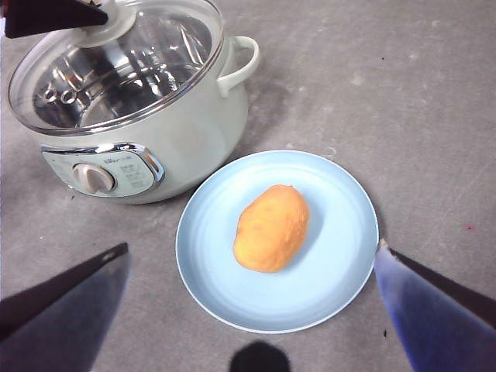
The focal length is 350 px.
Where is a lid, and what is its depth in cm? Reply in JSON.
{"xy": [88, 80], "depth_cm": 46.0}
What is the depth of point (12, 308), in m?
0.082
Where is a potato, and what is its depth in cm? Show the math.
Location: (273, 224)
Endpoints: (263, 271), (281, 184)
Size in pixels = sqrt((281 - 263)^2 + (271 - 184)^2) = 89 px
True size: about 8.5 cm
Distance from the camera = focal length * true size / size in pixels = 350 * 8.5 / 89 = 33.4 cm
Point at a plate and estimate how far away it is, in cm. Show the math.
Location: (290, 300)
Endpoints: (176, 241), (377, 241)
Size in pixels = 377 - 176 = 201 px
True size: about 19.7 cm
Distance from the camera = focal length * true size / size in pixels = 350 * 19.7 / 201 = 34.3 cm
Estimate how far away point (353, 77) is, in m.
0.486
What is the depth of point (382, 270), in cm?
12.5
